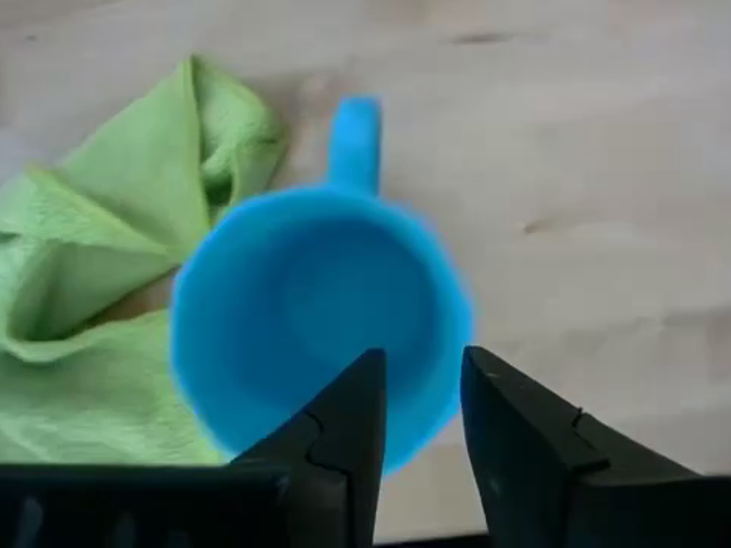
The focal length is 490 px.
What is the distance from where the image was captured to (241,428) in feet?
0.535

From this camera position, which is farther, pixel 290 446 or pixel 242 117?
pixel 242 117

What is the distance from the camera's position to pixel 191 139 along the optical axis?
0.703 feet

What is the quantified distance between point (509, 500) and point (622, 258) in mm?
191

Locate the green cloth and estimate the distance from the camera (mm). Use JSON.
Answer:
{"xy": [76, 305], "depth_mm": 214}

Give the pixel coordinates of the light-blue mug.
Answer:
[319, 323]

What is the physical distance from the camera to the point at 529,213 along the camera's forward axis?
230 millimetres

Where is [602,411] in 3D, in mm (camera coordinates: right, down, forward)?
(115, 67, 237)

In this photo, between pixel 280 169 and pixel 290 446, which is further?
pixel 280 169

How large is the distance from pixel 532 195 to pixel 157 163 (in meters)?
0.168

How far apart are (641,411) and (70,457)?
275 millimetres

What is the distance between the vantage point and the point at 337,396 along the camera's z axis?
0.076 metres

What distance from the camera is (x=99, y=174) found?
8.33 inches

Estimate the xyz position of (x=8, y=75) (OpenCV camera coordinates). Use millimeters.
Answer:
(-177, -98, 243)

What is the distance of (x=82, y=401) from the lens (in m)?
0.220

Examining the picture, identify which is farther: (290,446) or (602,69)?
(602,69)

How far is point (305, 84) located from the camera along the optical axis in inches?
9.17

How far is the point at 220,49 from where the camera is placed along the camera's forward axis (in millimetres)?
235

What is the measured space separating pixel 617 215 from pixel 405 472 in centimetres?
16.1
